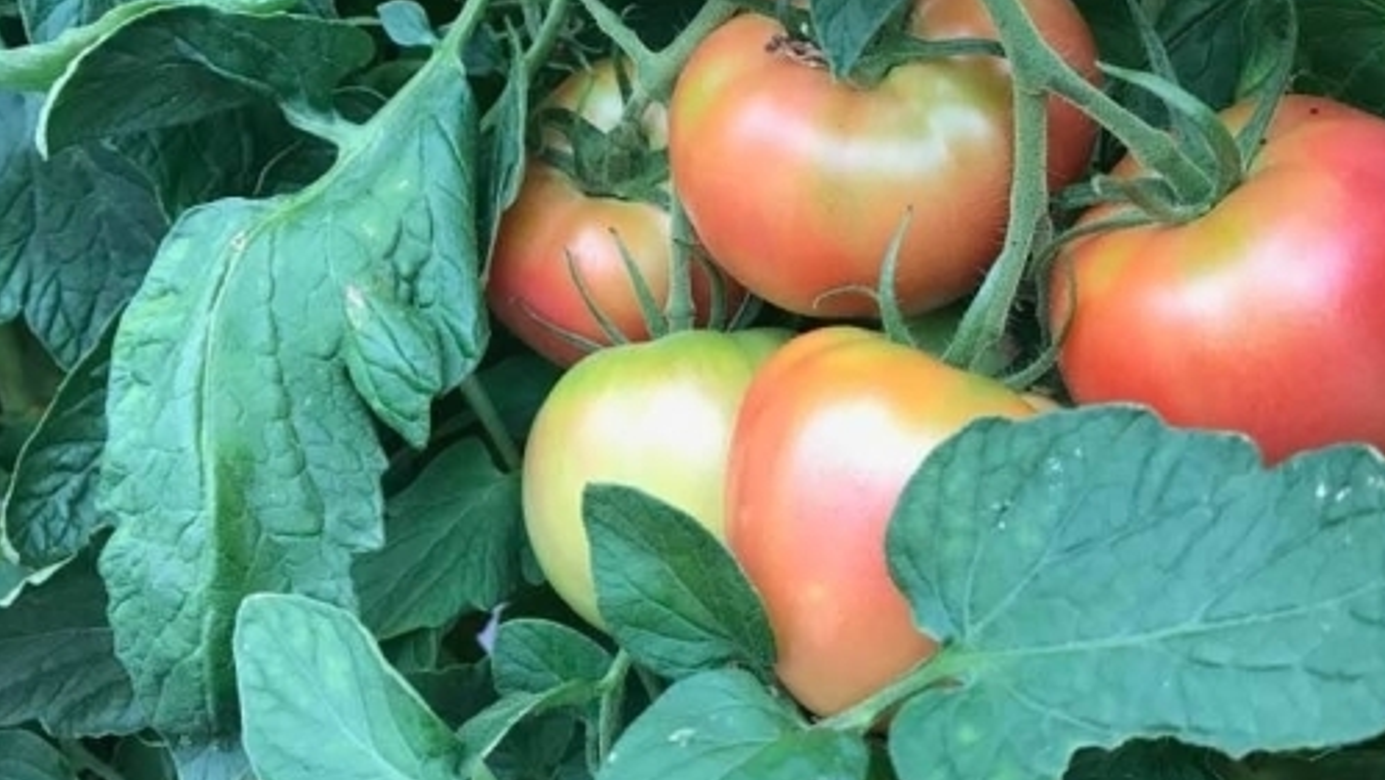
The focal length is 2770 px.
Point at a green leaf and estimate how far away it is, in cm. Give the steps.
Pixel: (273, 392)
Edges: (140, 698), (439, 59)
Apparent size = sqrt((439 - 140)^2 + (698 - 59)^2) = 705 px
True size ≈ 13.2 cm
Depth = focal length * true size / apparent size = 2770 * 13.2 / 705 = 51.9 cm
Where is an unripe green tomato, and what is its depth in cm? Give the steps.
Pixel: (634, 439)
Edges: (531, 545), (745, 331)
Apparent size = sqrt((745 - 531)^2 + (545 - 331)^2) = 303 px
True size ≈ 5.6 cm
Depth = focal length * true size / apparent size = 2770 * 5.6 / 303 = 51.2 cm
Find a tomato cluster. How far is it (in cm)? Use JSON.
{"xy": [925, 192], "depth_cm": 48.7}
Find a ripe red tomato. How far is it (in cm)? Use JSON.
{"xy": [1300, 295], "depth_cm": 45.8}
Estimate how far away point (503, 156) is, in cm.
54.6
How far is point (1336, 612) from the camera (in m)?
0.412
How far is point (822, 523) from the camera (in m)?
0.466
